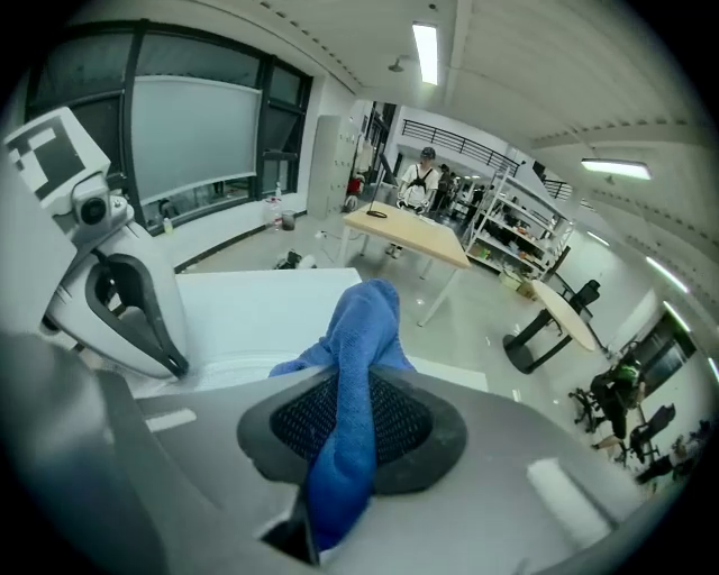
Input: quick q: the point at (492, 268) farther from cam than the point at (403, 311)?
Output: yep
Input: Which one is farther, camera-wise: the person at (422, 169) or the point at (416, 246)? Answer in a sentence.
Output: For the person at (422, 169) versus the point at (416, 246), the deeper object is the person at (422, 169).
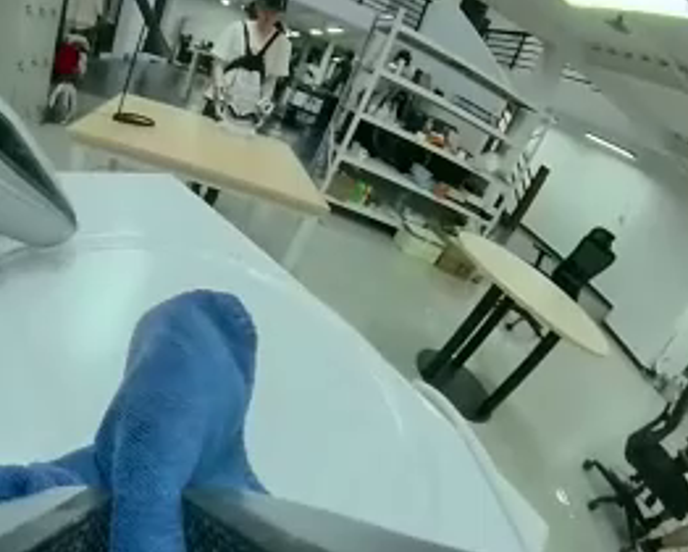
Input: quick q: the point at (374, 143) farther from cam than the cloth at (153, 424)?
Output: yep
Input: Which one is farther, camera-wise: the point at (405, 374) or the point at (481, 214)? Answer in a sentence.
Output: For the point at (405, 374) versus the point at (481, 214), the deeper object is the point at (481, 214).
